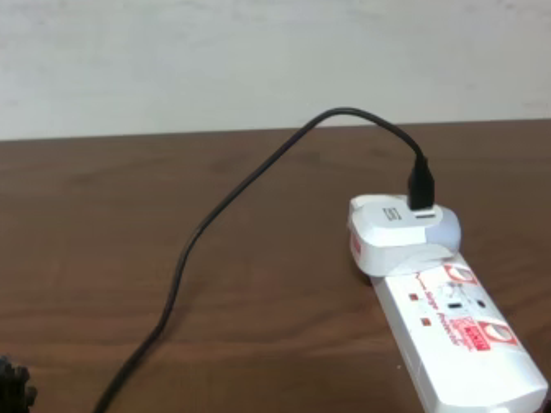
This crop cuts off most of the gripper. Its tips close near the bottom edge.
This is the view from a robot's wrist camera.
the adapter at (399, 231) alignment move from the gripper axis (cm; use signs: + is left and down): -7.8, 8.3
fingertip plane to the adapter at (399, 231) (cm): 23.6
